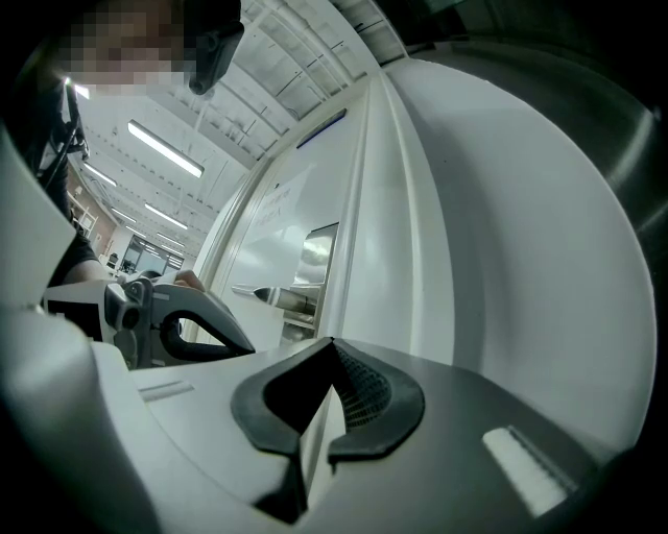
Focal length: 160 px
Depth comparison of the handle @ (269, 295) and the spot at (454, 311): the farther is the handle @ (269, 295).
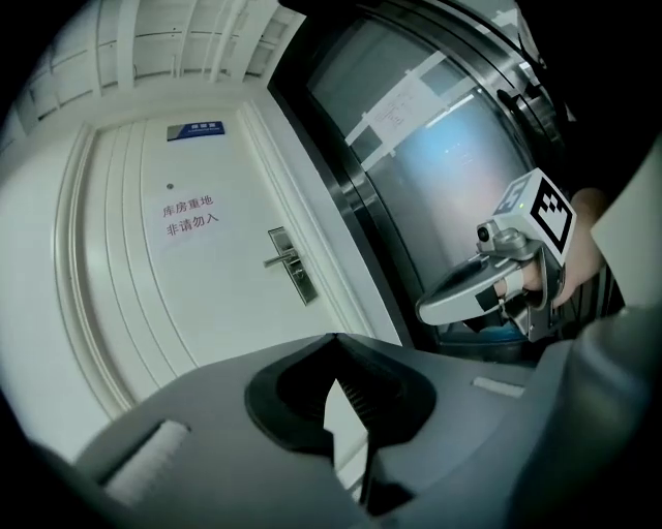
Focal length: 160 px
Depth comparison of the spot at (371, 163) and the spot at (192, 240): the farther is the spot at (371, 163).
